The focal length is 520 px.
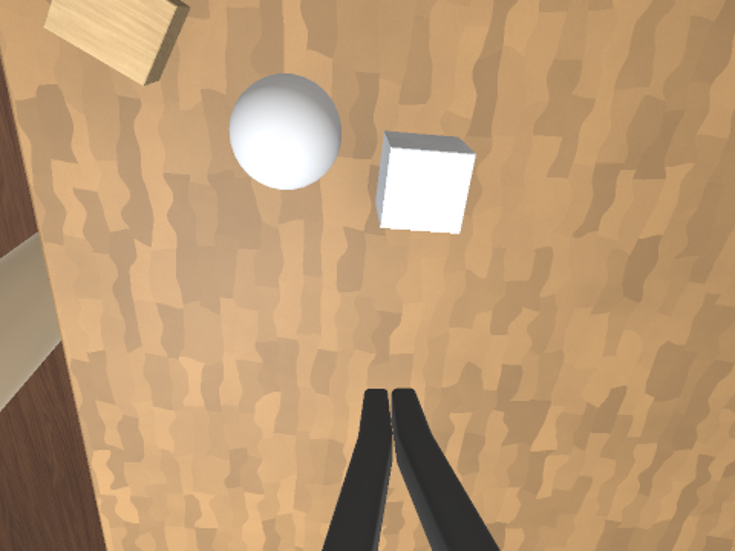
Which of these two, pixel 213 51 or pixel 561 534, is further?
pixel 561 534

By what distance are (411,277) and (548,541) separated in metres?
0.20

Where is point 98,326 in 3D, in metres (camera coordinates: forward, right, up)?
(0.237, -0.127, -0.024)

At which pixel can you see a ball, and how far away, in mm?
(285, 130), 164 mm

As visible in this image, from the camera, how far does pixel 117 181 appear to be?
0.679 feet

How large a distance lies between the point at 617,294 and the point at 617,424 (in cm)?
8.0

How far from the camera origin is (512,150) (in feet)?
0.69

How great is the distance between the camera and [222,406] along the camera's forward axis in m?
0.26

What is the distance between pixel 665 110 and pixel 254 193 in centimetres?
16.4

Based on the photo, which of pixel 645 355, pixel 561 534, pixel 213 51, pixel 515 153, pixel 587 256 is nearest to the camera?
pixel 213 51

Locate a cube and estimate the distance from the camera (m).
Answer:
(423, 182), 0.184 m

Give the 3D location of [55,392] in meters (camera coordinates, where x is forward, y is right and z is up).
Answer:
(1.007, -0.630, -0.237)

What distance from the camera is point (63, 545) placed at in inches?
47.66

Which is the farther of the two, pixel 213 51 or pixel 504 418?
pixel 504 418

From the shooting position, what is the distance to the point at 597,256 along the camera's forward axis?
234mm

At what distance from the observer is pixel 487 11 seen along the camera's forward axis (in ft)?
0.62

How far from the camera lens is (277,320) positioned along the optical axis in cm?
24.1

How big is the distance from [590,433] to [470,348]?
3.47 inches

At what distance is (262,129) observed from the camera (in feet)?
0.54

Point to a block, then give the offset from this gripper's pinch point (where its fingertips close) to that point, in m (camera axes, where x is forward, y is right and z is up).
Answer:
(121, 32), offset (0.032, -0.087, 0.115)
